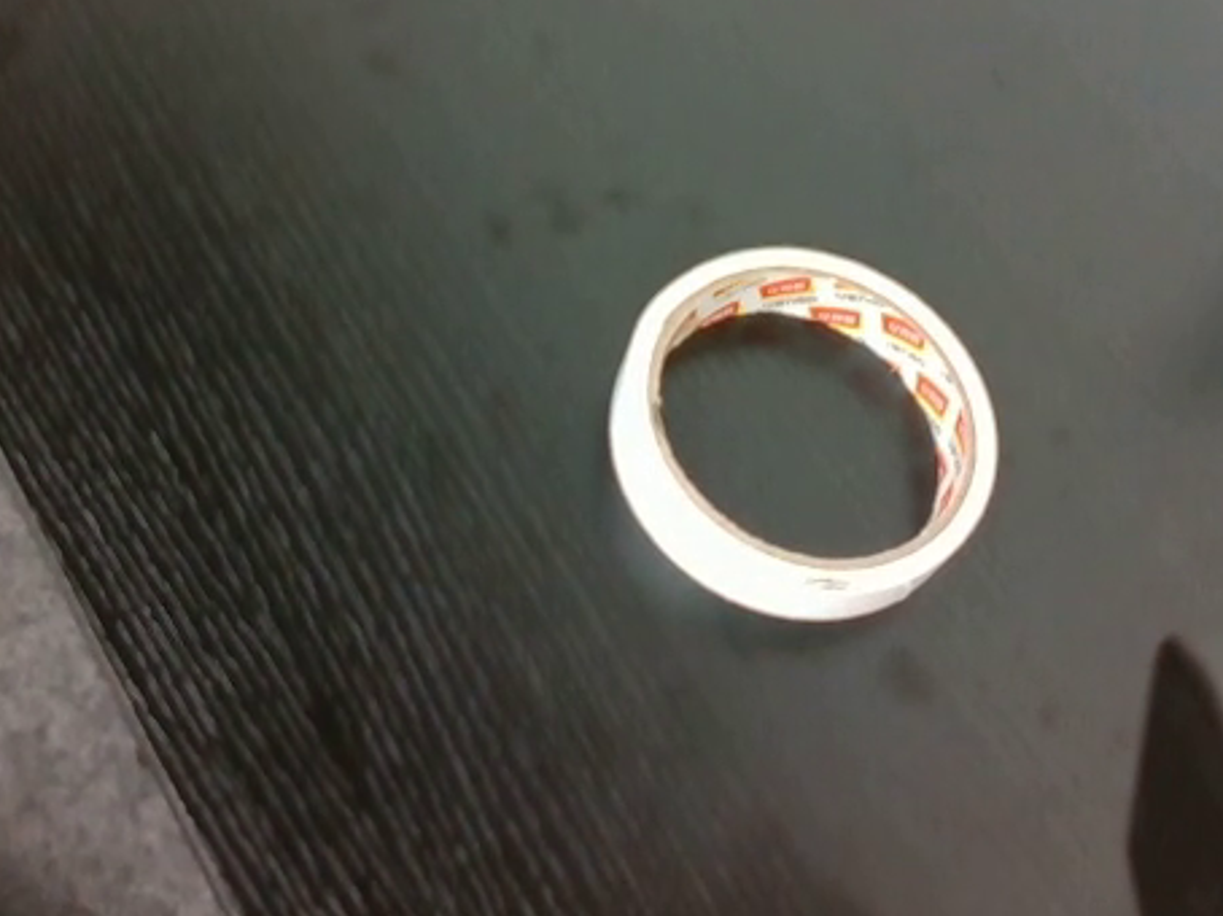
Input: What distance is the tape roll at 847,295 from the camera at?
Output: ~36.4 cm
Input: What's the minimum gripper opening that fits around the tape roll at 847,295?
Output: ~8.0 cm
